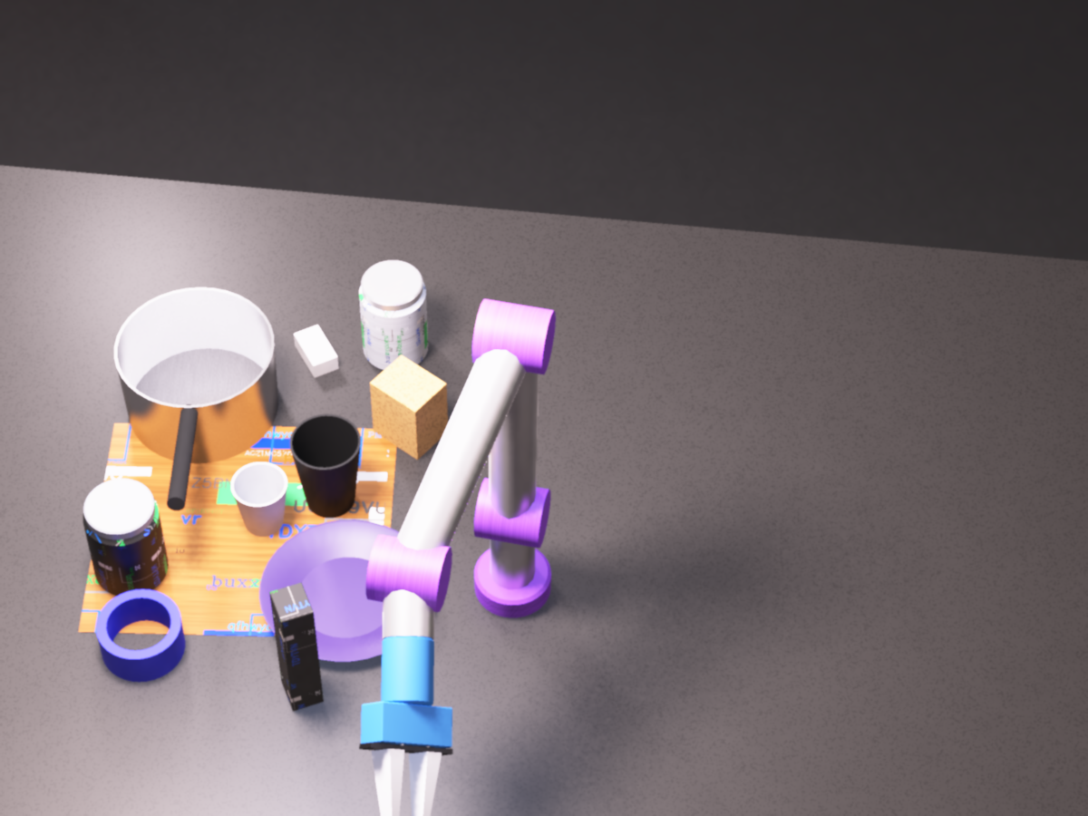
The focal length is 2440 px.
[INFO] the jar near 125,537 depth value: 2.87 metres
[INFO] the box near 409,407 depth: 3.03 metres
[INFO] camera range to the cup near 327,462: 3.05 metres
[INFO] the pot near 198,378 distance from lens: 3.18 metres
